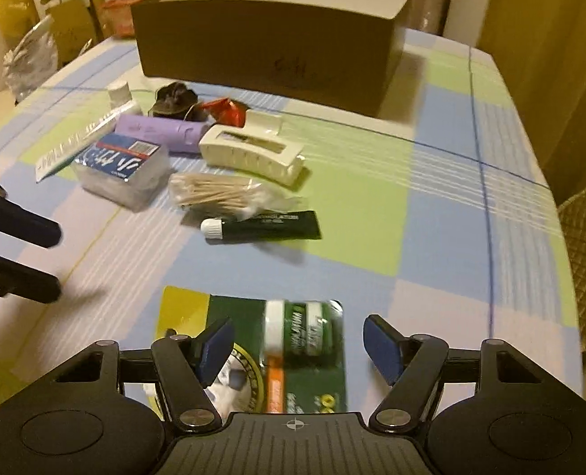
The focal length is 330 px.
nearer the camera, the spot at pixel (412,152) or the spot at pixel (237,222): the spot at pixel (237,222)
the spot at pixel (170,145) behind the spot at pixel (379,339) (depth): 6.5 inches
more remote of the spot at pixel (315,53) and the spot at pixel (117,208): the spot at pixel (315,53)
distance the spot at pixel (379,339) to the spot at pixel (170,145): 10.0 inches
depth of the spot at pixel (127,252): 8.9 inches
est. distance the spot at pixel (237,222) to the spot at pixel (117,208): 4.4 inches
